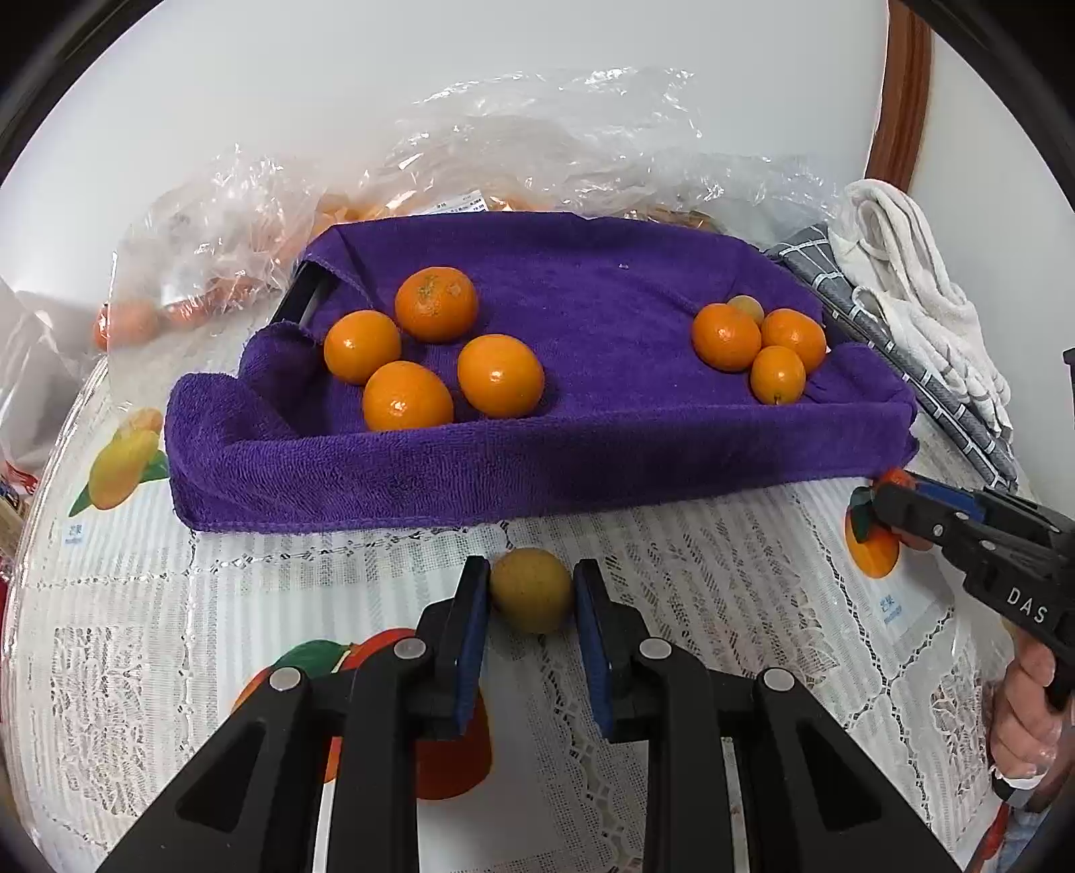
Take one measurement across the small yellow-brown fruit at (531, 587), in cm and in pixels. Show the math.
Actual size ≈ 2.4 cm
Edges: (531, 548), (531, 634)
Size in the image = 634 - 548 = 86 px
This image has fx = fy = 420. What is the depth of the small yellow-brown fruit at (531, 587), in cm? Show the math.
Distance = focal length * actual size / size in the image = 420 * 2.4 / 86 = 11.7 cm
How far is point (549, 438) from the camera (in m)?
0.12
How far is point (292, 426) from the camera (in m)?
0.14
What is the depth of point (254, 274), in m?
0.20
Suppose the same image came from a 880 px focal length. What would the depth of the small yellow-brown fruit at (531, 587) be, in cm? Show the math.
Distance = focal length * actual size / size in the image = 880 * 2.4 / 86 = 24.6 cm
